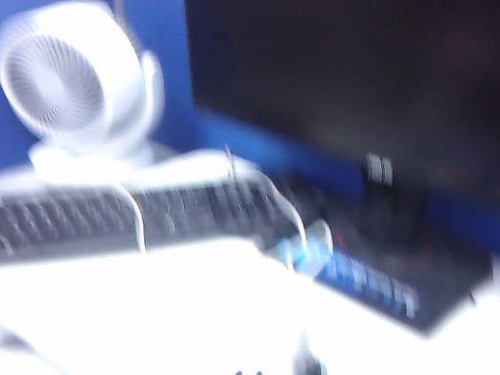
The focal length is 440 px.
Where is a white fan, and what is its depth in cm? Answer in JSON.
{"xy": [75, 79], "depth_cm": 69.9}
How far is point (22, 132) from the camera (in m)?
0.788
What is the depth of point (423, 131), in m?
0.435
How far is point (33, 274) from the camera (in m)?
0.499
